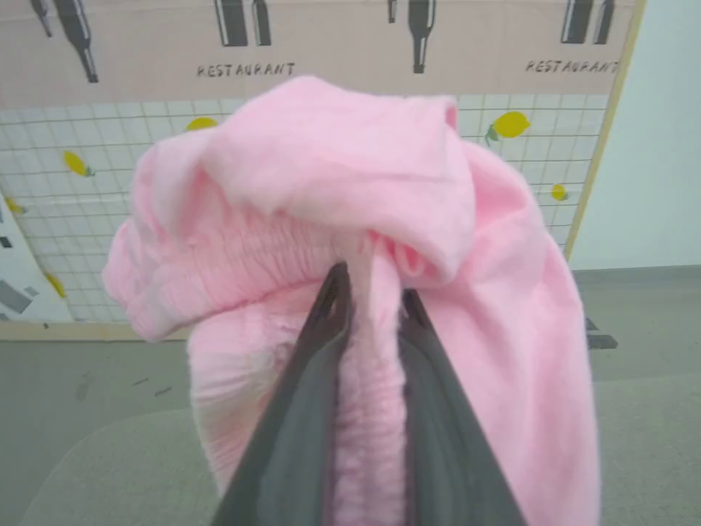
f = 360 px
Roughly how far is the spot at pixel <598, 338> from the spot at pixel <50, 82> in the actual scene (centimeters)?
Best guess: 121.3cm.
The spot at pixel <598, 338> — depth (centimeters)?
Looks like 83.2cm.
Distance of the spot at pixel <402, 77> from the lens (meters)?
It's about 0.582m away.
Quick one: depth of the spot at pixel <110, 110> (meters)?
About 0.602m.
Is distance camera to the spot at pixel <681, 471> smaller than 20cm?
No.
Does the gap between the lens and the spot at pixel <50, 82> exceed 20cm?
Yes.
